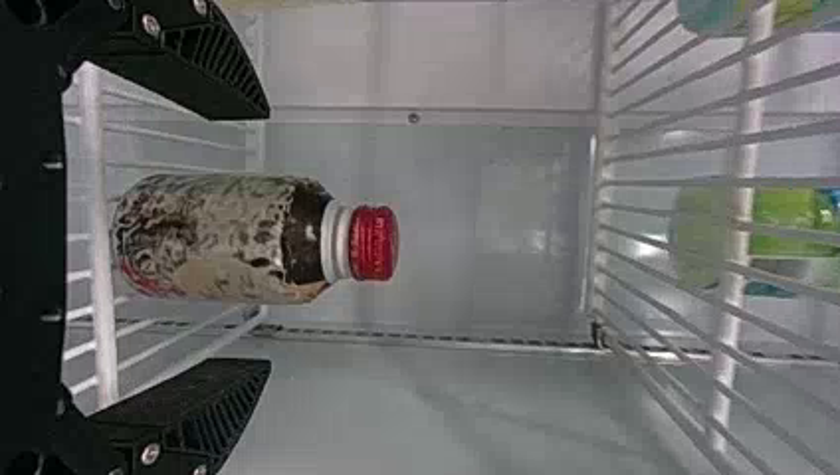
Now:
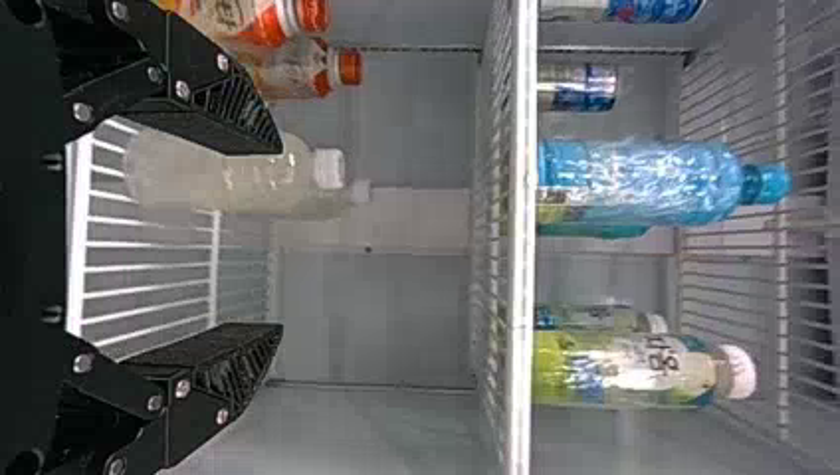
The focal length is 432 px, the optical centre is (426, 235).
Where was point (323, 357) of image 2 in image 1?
[347, 293]
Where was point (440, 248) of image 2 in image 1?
[540, 110]
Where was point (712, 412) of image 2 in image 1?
out of view
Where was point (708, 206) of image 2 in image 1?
out of view
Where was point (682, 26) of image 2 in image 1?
out of view
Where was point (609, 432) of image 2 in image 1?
out of view
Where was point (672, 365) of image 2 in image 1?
out of view
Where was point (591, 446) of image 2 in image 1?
out of view
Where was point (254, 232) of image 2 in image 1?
hidden
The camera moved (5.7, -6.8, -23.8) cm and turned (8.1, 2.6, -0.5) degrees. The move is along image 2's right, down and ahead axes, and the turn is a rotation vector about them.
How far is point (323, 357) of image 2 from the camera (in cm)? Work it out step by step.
Same point in image 1: (347, 293)
Lens distortion: small
Corrected for the turn = (347, 293) rotated by (-8.1, -2.6, 0.5) degrees = (323, 357)
Shift in x = 323 - 323 = 0 px, too small to triangulate
Depth by eye ≈ 60.4 cm
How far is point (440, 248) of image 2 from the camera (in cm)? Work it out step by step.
Same point in image 1: (540, 110)
Lens distortion: small
Corrected for the turn = (540, 110) rotated by (-8.1, -2.6, 0.5) degrees = (517, 176)
Shift in x = 517 - 440 = 77 px
Pixels from centre = 517 - 426 = 91 px
Depth = (focal length * move right - pixels from centre * move ahead) / shift = (432 * 5.7 - 91 * (-23.8)) / 77 = (2462.4 - (-2165.8)) / 77 = 4628.2 / 77 = 60.1 cm
